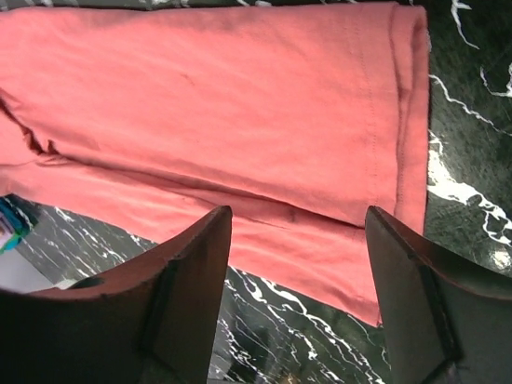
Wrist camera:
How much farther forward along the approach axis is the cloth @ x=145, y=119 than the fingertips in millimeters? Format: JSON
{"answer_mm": 141}
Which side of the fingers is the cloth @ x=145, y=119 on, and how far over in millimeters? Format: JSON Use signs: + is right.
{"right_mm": -127}
